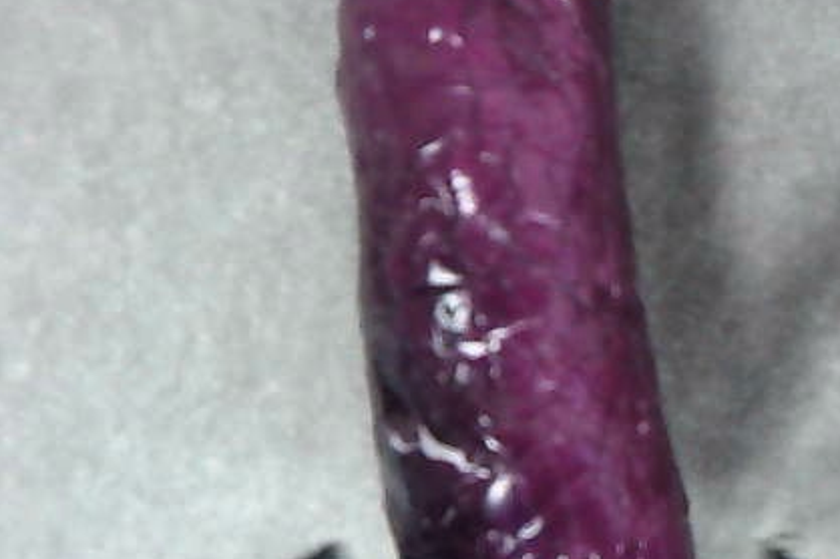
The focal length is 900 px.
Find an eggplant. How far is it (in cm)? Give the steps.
Position in the image: (535, 501)
Edges: (366, 345), (640, 304)
Apparent span = √((640 - 366)² + (345 - 304)²) = 277 px
True span ≈ 3.4 cm
Depth = focal length · true span / apparent span = 900 · 3.4 / 277 = 11.0 cm
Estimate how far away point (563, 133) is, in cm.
10.3
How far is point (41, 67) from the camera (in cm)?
14.1
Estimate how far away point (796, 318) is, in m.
0.139
